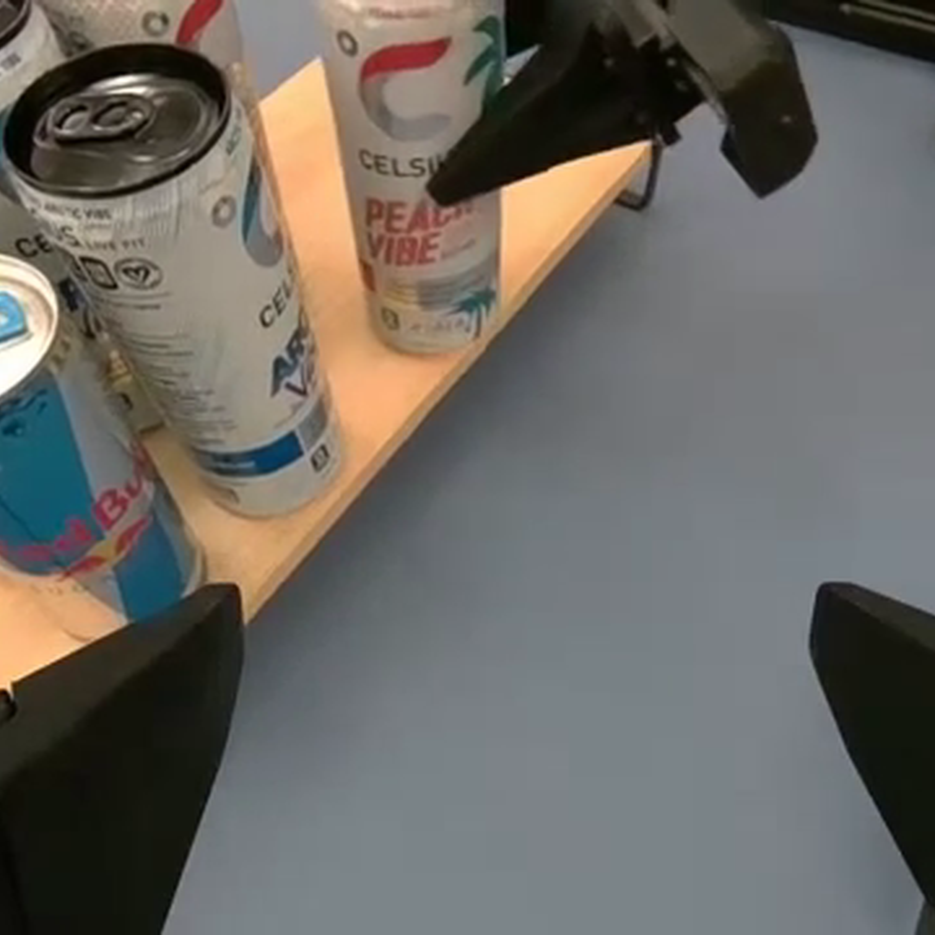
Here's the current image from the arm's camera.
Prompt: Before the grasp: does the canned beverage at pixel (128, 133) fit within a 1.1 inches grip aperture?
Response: Nope.

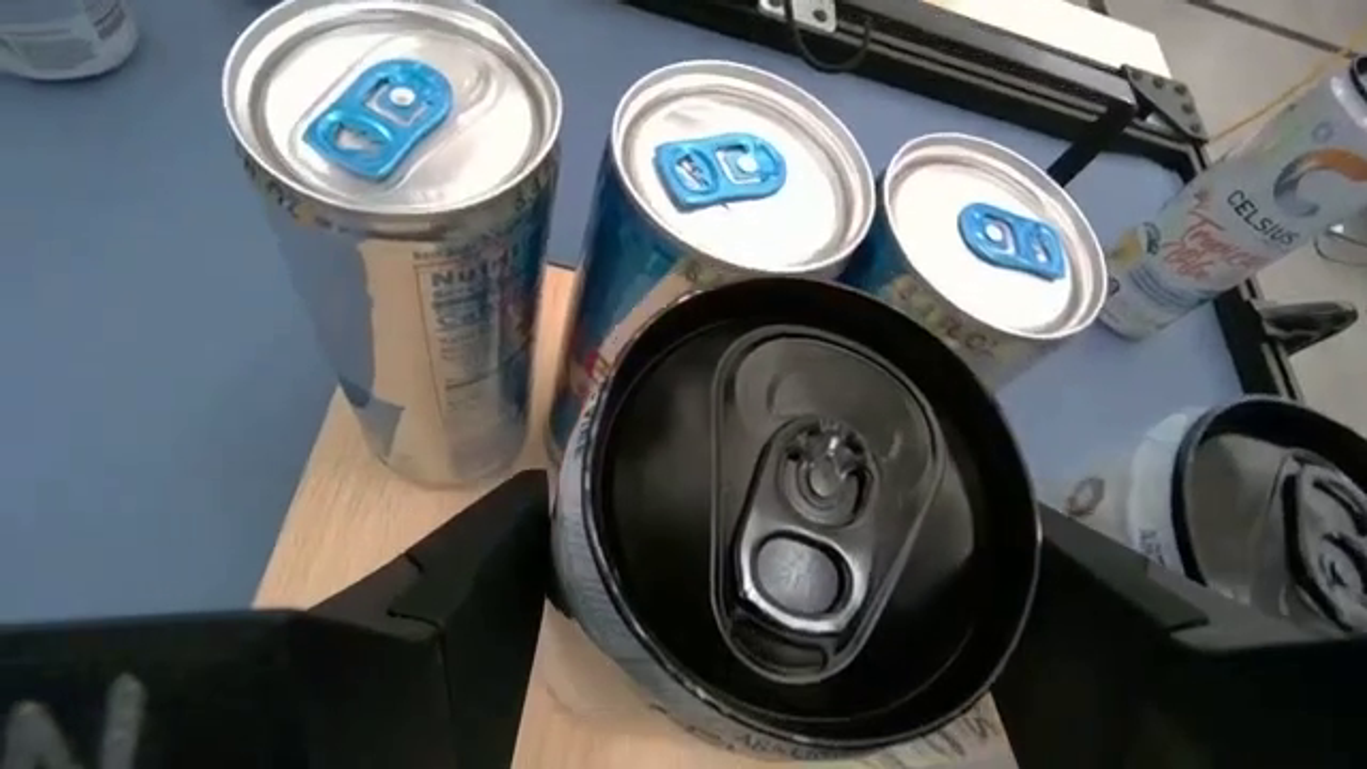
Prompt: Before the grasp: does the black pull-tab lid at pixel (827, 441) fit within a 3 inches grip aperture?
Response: Yep.

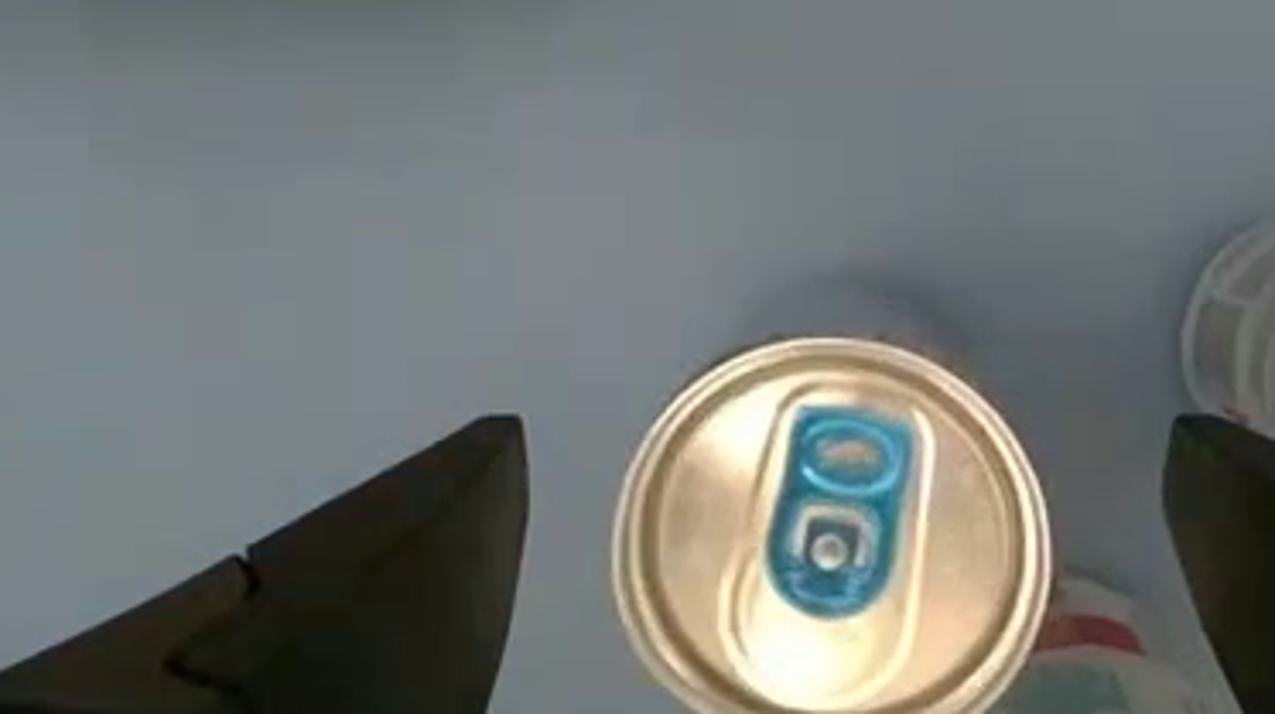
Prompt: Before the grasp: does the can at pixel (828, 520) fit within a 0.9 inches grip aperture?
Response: Nope.

